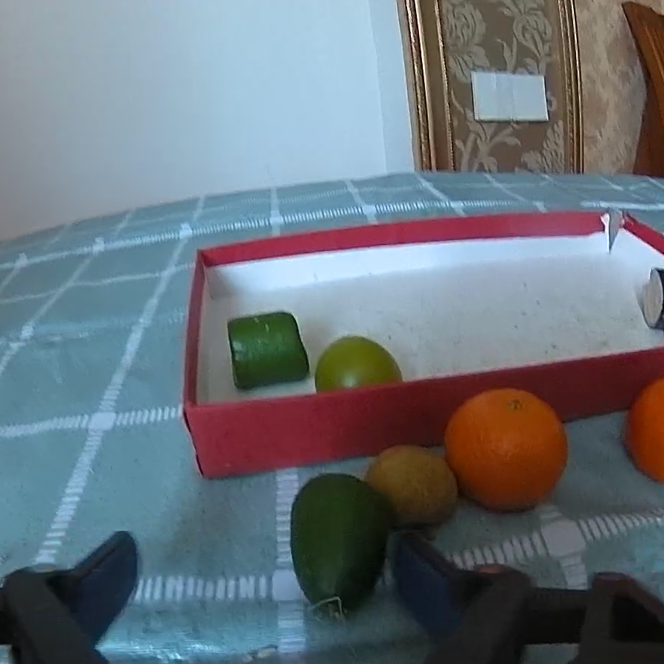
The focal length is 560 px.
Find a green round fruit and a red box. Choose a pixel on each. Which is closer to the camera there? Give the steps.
Green round fruit: at (354, 360), depth ~ 21.1 cm
Red box: at (503, 263), depth ~ 35.4 cm
Comparison: 21.1 < 35.4
Closer to the camera: green round fruit
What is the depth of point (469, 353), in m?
0.26
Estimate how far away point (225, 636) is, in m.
0.15
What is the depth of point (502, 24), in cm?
74.1
